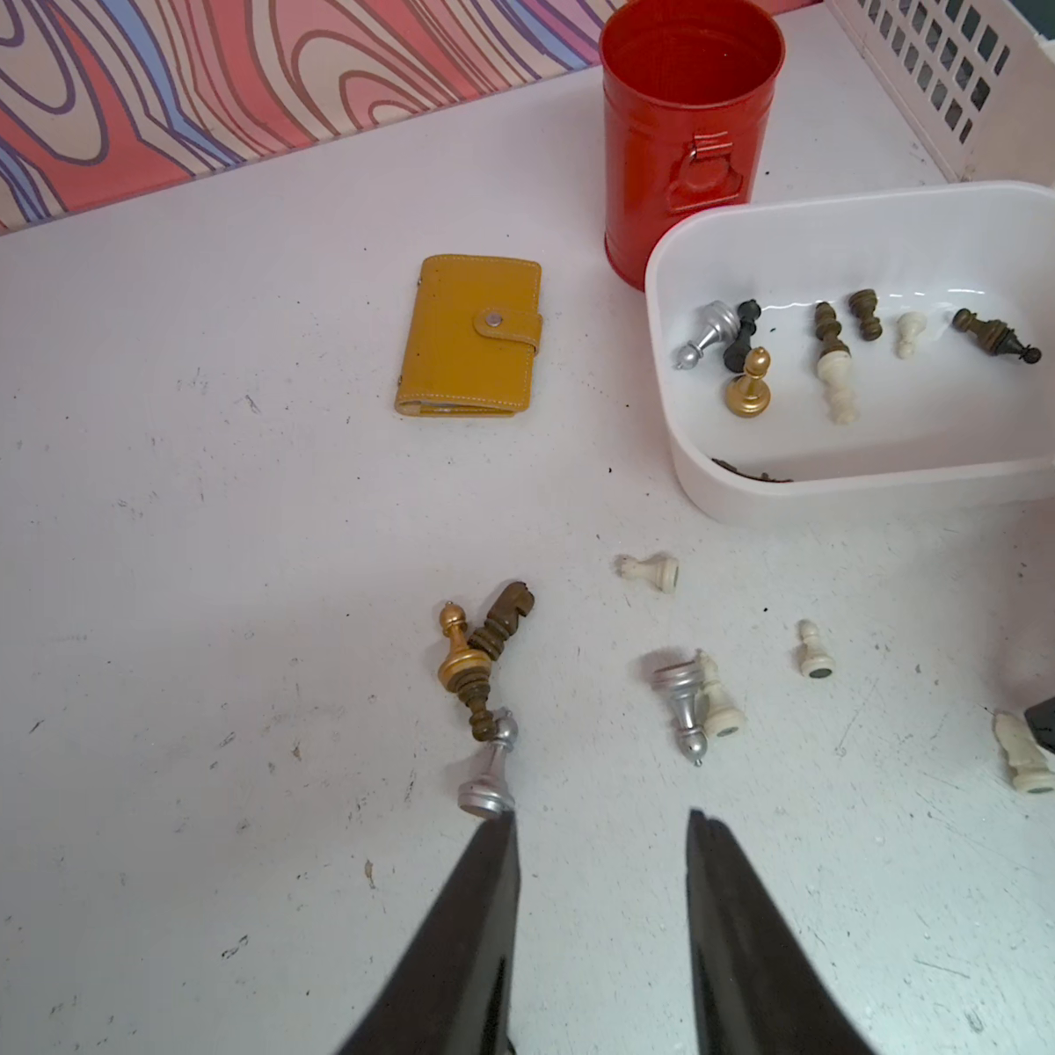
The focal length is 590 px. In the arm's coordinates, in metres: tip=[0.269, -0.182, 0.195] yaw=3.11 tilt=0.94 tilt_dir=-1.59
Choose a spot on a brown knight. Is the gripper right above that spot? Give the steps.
Brown knight: pixel (508, 615)
Spot straight below the gripper: (604, 842)
Gap right in the image ≈ -0.046 m
Gap up in the image ≈ 0.093 m
Image right, in the arm's axes = (cos(yaw), sin(yaw)) = (cos(3.11), sin(3.11)) = (-1.000, 0.032)
Image up, in the arm's axes = (-sin(yaw), cos(yaw)) = (-0.032, -1.000)
Move = gap right * image right + gap up * image up = -0.046 * (-1.000, 0.032) + 0.093 * (-0.032, -1.000) = (0.043, -0.094) m
Goal = tip + move = (0.269, -0.182) + (0.043, -0.094) = (0.312, -0.276) m
Length of the move = sqrt(0.043^2 + (-0.094)^2) = 0.103 m
Lined up (within 0.02 m)? 0.103 >= 0.02, so no
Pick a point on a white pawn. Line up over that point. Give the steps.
White pawn: pixel (649, 573)
Spot straight below the gripper: (604, 842)
Gap right in the image ≈ 0.024 m
Gap up in the image ≈ 0.115 m
Image right, in the arm's axes = (cos(yaw), sin(yaw)) = (cos(3.11), sin(3.11)) = (-1.000, 0.032)
Image up, in the arm's axes = (-sin(yaw), cos(yaw)) = (-0.032, -1.000)
Move = gap right * image right + gap up * image up = 0.024 * (-1.000, 0.032) + 0.115 * (-0.032, -1.000) = (-0.028, -0.114) m
Goal = tip + move = (0.269, -0.182) + (-0.028, -0.114) = (0.241, -0.296) m
Length of the move = sqrt((-0.028)^2 + (-0.114)^2) = 0.117 m
Lined up before the move (within 0.02 m)? 0.117 >= 0.02, so no
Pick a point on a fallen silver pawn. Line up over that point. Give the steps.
Fallen silver pawn: pixel (489, 775)
Spot straight below the gripper: (604, 842)
Gap right in the image ≈ -0.051 m
Gap up in the image ≈ 0.024 m
Image right, in the arm's axes = (cos(yaw), sin(yaw)) = (cos(3.11), sin(3.11)) = (-1.000, 0.032)
Image up, in the arm's axes = (-sin(yaw), cos(yaw)) = (-0.032, -1.000)
Move = gap right * image right + gap up * image up = -0.051 * (-1.000, 0.032) + 0.024 * (-0.032, -1.000) = (0.050, -0.026) m
Goal = tip + move = (0.269, -0.182) + (0.050, -0.026) = (0.319, -0.208) m
Length of the move = sqrt(0.050^2 + (-0.026)^2) = 0.056 m
Lined up before the move (within 0.02 m)? 0.056 >= 0.02, so no
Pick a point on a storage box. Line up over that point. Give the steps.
Storage box: pixel (884, 494)
Spot straight below the gripper: (604, 842)
Gap right in the image ≈ 0.129 m
Gap up in the image ≈ 0.132 m
Image right, in the arm's axes = (cos(yaw), sin(yaw)) = (cos(3.11), sin(3.11)) = (-1.000, 0.032)
Image up, in the arm's axes = (-sin(yaw), cos(yaw)) = (-0.032, -1.000)
Move = gap right * image right + gap up * image up = 0.129 * (-1.000, 0.032) + 0.132 * (-0.032, -1.000) = (-0.133, -0.128) m
Goal = tip + move = (0.269, -0.182) + (-0.133, -0.128) = (0.136, -0.310) m
Length of the move = sqrt((-0.133)^2 + (-0.128)^2) = 0.185 m
Lined up before the move (within 0.02 m)? 0.185 >= 0.02, so no
